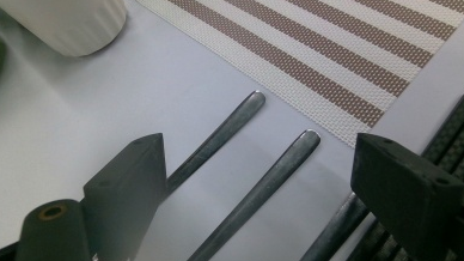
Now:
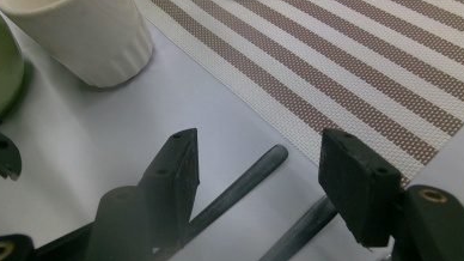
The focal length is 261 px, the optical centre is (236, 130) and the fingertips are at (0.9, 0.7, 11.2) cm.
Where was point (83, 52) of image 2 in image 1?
[51, 15]
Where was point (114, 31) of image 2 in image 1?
out of view
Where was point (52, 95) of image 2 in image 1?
[27, 69]
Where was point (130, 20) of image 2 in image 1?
out of view
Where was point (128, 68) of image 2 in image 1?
[102, 35]
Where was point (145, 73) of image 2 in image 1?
[120, 40]
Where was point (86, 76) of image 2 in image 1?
[59, 45]
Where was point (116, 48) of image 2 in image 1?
[86, 12]
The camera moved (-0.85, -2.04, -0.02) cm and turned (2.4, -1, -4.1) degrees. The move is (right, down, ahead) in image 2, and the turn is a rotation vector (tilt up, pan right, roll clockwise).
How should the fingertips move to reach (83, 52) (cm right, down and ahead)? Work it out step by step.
In image 1: (51, 15)
Lens distortion: small
With the camera's turn undone = (51, 15) rotated by (-2.4, 1, 4.1) degrees = (69, 17)
Disparity in y = 17 − 52 = -35 px
Pixels from centre = 17 − 130 = -113 px
Depth = (focal length × move down − pixels from centre × move ahead) / disparity = (261 × (-2.04) − (-113) × (-0.02)) / (-35) = (-532.44 − 2.26) / (-35) = -534.7 / (-35) = 15.3 cm
Right of the camera ≈ -9.1 cm
Down from the camera ≈ -4.7 cm
From the fingertips = (right, down, depth) − fingertips = (-9.1, -4.7, 15.3) − (0.9, 0.7, 11.2) = (-10.0, -5.4, 4.1) cm
Would the fingertips close on that exact spot? no
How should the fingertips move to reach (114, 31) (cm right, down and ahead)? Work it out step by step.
In image 1: out of view, so can't triangulate
Estimated depth ≈ 15.2 cm
Right of the camera = (x − centre x) × depth / focal length = (114 − 236) × 15.2 / 261 = -7.1 cm
Down from the camera = (y − centre y) × depth / focal length = (31 − 130) × 15.2 / 261 = -5.8 cm
From the fingertips = (right, down, depth) − fingertips = (-7.1, -5.8, 15.2) − (0.9, 0.7, 11.2) = (-8.0, -6.5, 4.0) cm
Would the fingertips close on that exact spot? no
